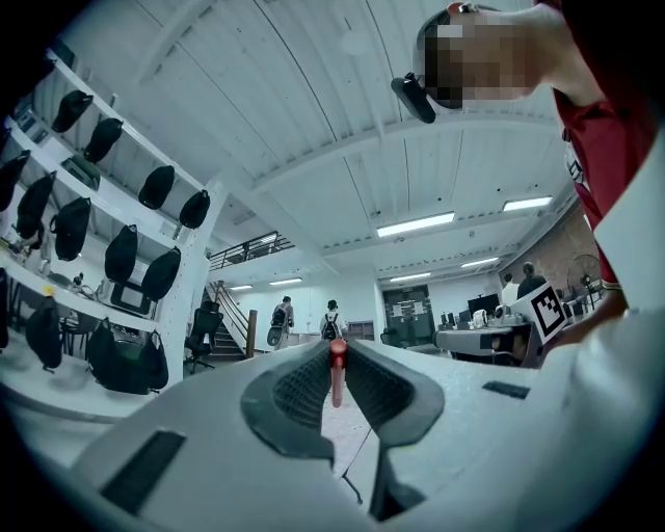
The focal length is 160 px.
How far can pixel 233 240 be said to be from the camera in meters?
6.130

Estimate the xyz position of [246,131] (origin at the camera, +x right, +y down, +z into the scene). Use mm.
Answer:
(-943, -1442, 1254)

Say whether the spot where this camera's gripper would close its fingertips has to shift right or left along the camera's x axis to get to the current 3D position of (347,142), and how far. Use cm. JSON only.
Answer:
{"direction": "right", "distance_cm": 12.7}

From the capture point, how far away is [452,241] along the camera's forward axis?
136.90 inches

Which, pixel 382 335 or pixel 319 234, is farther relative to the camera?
pixel 382 335

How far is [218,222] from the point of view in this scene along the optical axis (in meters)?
5.440

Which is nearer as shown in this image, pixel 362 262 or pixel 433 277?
pixel 362 262

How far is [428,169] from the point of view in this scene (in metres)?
1.745

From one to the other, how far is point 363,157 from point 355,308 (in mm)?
3534

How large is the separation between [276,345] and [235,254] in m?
4.228

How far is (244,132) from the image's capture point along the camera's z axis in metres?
1.260

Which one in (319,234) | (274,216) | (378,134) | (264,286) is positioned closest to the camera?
(378,134)

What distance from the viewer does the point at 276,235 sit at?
15.052ft

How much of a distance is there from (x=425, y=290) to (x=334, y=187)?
579.6 cm

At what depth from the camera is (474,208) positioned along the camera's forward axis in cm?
231.2

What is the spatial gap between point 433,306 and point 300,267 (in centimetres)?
521.0

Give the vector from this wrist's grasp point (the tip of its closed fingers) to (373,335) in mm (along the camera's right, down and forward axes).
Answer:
(972, 1707, 3593)

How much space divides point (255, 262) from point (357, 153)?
13.170 ft

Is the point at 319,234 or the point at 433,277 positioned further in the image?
the point at 433,277

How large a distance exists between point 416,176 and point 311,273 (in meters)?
3.952

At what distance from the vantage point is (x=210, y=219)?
1.235 metres

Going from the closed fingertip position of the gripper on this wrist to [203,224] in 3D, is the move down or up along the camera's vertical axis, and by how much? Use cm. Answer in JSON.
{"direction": "up", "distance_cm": 41.9}

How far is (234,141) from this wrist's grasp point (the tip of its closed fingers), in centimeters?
221.7

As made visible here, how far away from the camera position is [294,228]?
2759 millimetres

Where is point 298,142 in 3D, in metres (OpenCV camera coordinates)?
(-0.399, -1.369, 1.474)

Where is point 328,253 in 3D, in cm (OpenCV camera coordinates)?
(-12.8, -27.8, 353.9)

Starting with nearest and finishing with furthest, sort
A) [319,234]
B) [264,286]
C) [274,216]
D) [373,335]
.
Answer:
[274,216] → [319,234] → [373,335] → [264,286]
